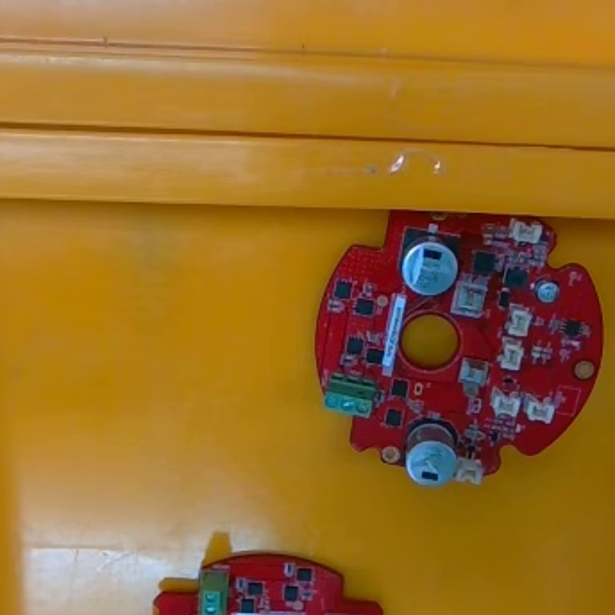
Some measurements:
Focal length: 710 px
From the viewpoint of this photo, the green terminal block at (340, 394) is 0.23 meters away.
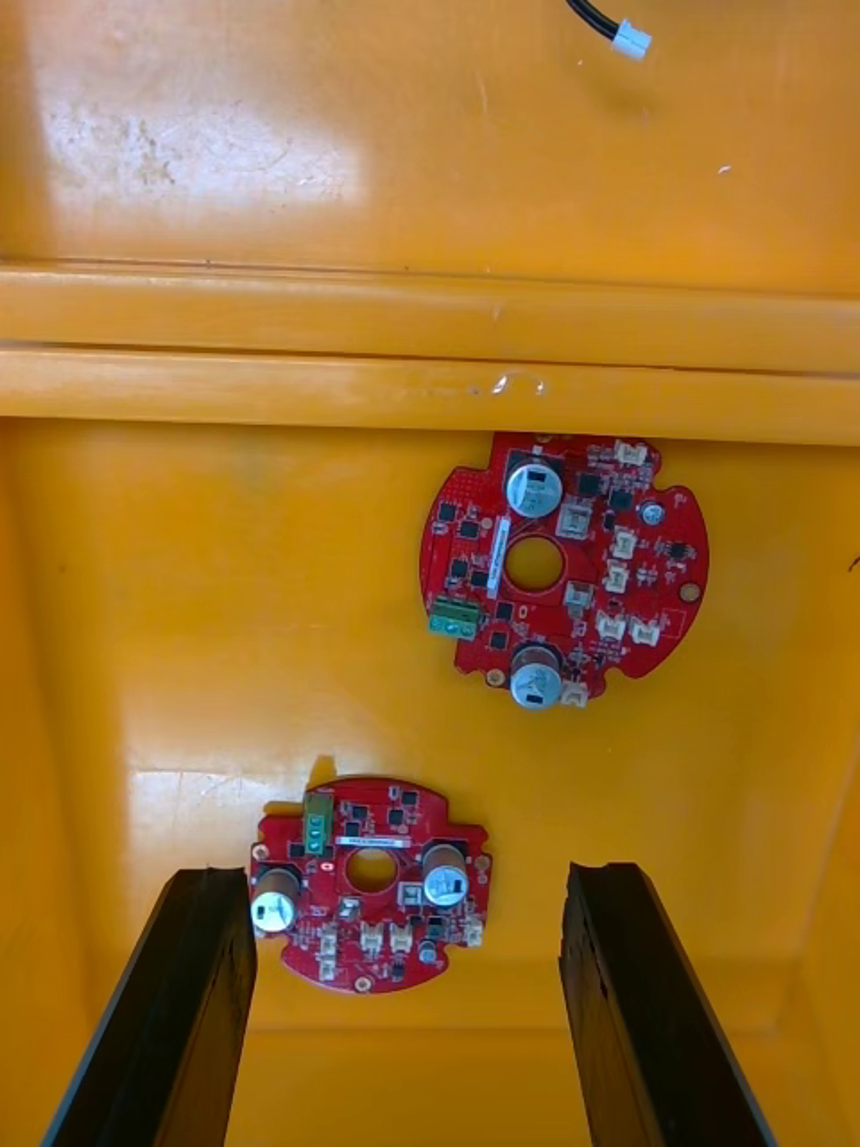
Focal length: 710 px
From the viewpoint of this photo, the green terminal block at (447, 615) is 0.23 meters away.
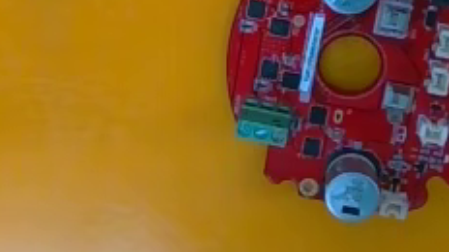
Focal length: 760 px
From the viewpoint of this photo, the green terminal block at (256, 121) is 0.23 meters away.
